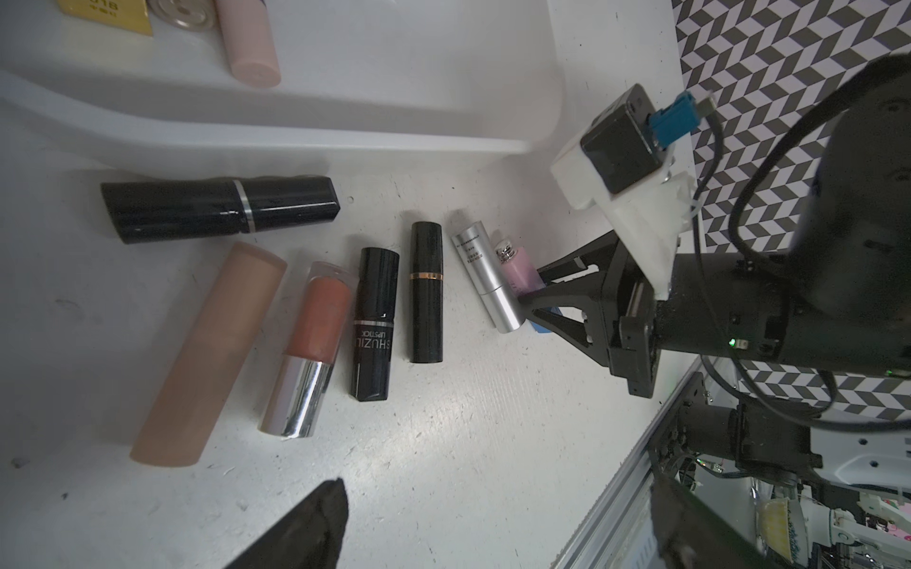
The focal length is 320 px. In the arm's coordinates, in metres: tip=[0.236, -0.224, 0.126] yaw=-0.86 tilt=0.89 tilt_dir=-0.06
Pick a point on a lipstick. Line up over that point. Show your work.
Lipstick: pixel (289, 419)
Where the gripper would land: (353, 419)
Offset right in the picture ~ -0.035 m
Offset up in the picture ~ 0.007 m
Picture right, in the arm's axes = (cos(yaw), sin(yaw)) = (cos(-0.86), sin(-0.86)) = (0.652, -0.758)
Picture up, in the arm's axes = (-sin(yaw), cos(yaw)) = (0.758, 0.652)
Move = offset right * picture right + offset up * picture up = -0.035 * (0.652, -0.758) + 0.007 * (0.758, 0.652) = (-0.018, 0.031) m
New position = tip + move = (0.236, -0.224) + (-0.018, 0.031) = (0.218, -0.193) m
Length of the move = sqrt((-0.018)**2 + 0.031**2) = 0.036 m
Lined up already (within 0.02 m)? 0.036 >= 0.02, so no
